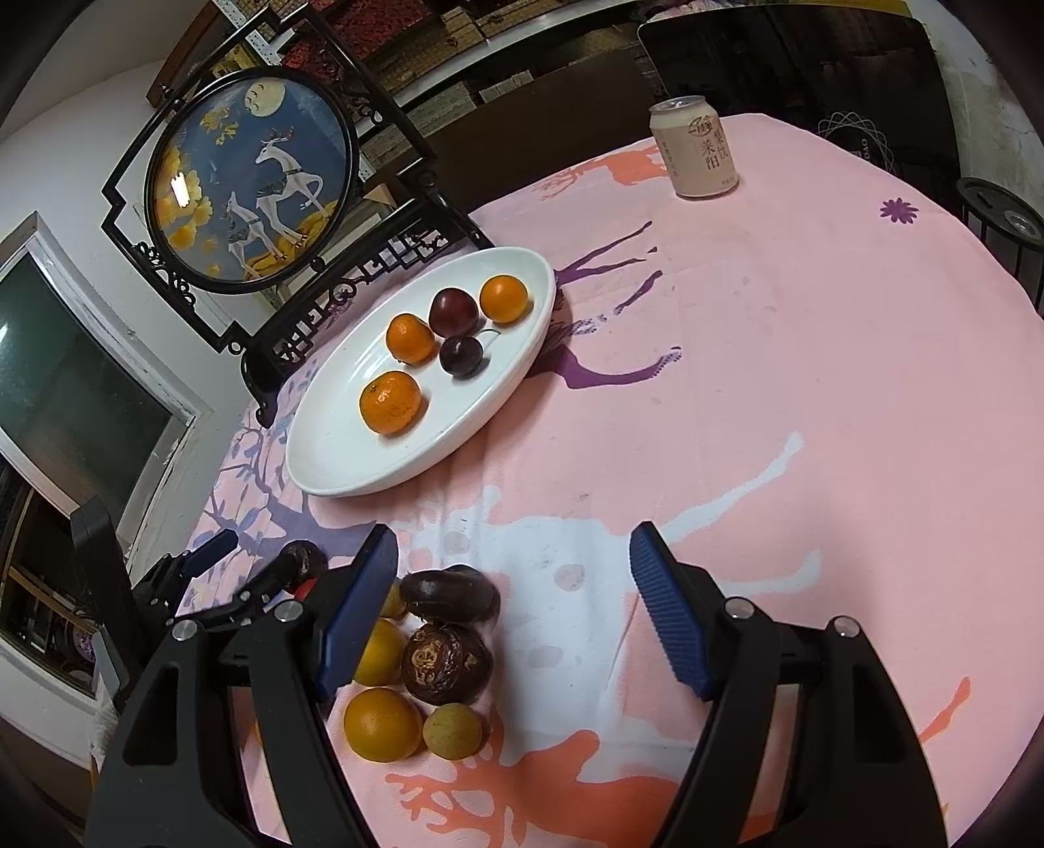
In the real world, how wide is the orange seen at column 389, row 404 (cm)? 4.5 centimeters
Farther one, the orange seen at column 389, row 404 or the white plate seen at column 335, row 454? the white plate
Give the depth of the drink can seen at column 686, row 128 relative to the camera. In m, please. 0.236 meters
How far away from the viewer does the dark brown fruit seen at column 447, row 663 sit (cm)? 14.1 centimeters
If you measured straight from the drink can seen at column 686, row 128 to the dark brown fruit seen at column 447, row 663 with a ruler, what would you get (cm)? 38.8 centimeters
